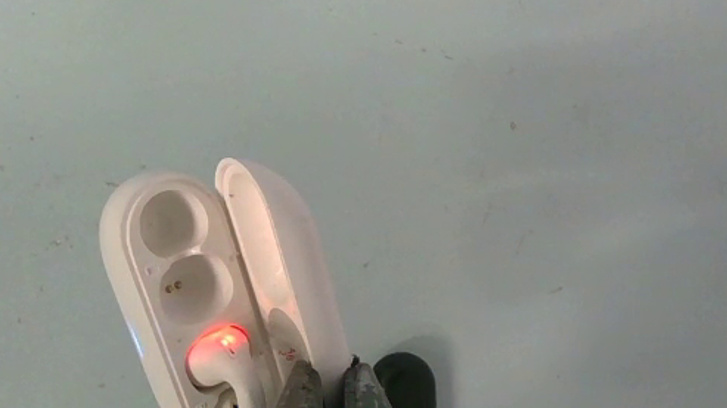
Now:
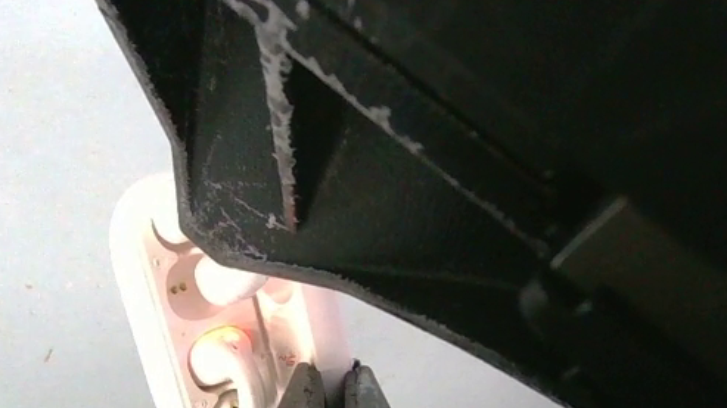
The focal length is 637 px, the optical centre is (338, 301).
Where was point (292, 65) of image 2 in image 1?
out of view
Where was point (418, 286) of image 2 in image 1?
moved
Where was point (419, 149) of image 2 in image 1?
moved
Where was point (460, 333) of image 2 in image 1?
moved
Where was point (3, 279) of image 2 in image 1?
[119, 161]
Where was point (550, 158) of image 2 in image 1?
moved
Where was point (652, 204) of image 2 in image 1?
moved
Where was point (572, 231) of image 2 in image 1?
moved
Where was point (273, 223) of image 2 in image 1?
moved
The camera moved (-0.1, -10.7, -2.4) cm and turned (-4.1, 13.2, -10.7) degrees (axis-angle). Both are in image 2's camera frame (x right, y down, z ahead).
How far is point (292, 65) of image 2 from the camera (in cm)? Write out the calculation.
In image 1: out of view, so can't triangulate
Depth by eye ≈ 5.5 cm
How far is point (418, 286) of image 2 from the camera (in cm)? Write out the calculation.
In image 1: it moved, so can't triangulate
Depth by eye ≈ 8.1 cm
